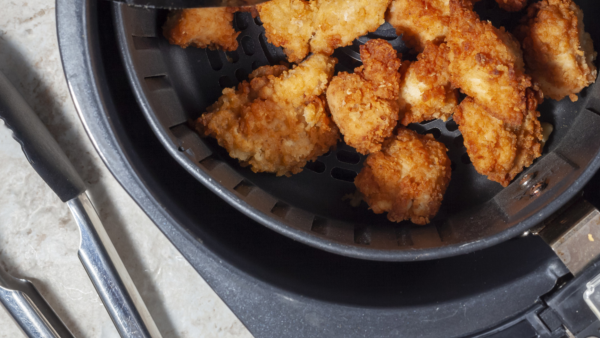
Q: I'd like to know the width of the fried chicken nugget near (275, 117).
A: ~4.8cm
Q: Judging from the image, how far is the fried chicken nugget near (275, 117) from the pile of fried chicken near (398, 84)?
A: ~5.6cm
